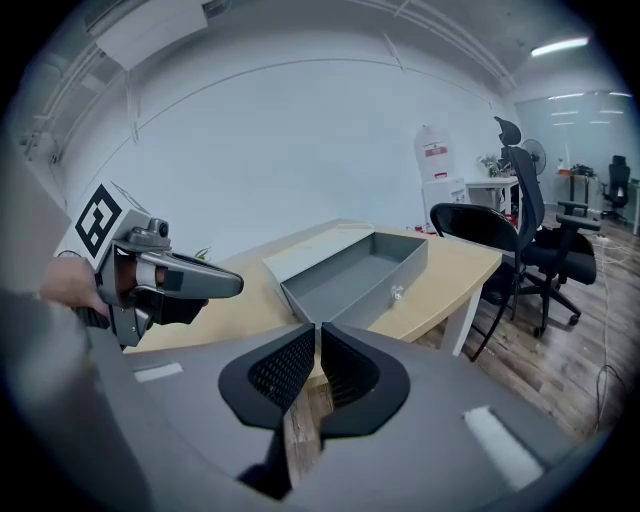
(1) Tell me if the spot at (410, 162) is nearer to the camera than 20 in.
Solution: No.
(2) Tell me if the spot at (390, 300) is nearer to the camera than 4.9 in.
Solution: No.
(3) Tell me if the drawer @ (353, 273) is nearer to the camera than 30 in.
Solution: Yes.
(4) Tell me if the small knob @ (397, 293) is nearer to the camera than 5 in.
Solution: No.
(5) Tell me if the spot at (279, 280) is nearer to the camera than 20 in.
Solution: Yes.
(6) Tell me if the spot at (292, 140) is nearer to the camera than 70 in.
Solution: Yes.
